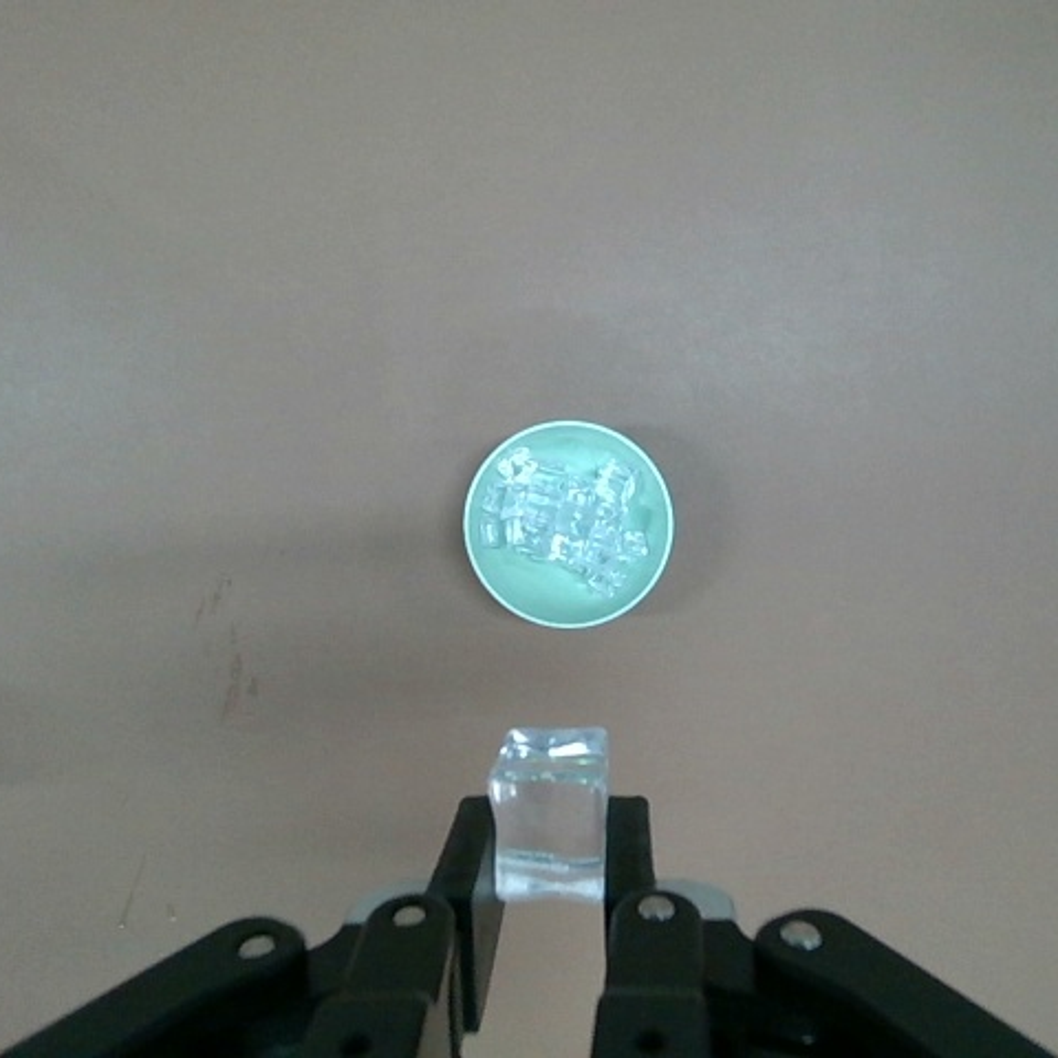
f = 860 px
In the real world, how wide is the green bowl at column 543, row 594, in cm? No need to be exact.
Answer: 14 cm
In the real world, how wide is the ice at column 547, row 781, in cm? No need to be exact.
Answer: 2 cm
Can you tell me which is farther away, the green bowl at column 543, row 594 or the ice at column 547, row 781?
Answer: the green bowl
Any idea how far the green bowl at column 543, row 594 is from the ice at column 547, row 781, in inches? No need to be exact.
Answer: 17 in
